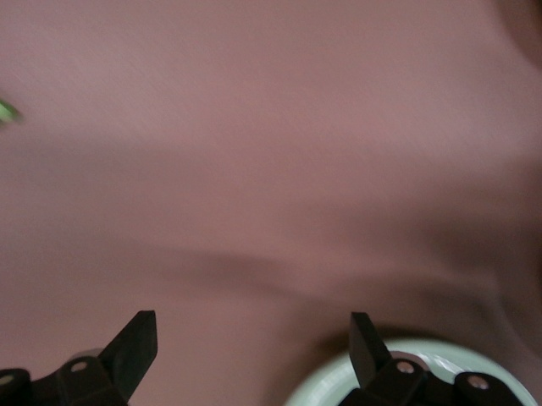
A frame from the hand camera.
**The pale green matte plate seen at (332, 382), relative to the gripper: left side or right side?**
Right.

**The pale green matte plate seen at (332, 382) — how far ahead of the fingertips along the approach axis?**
7.5 cm.

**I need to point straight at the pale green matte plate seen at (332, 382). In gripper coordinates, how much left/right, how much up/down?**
Right by 5.4 cm, down by 7.8 cm.

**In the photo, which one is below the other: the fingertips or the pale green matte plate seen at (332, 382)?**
The pale green matte plate seen at (332, 382).

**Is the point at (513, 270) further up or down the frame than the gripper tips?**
Up.

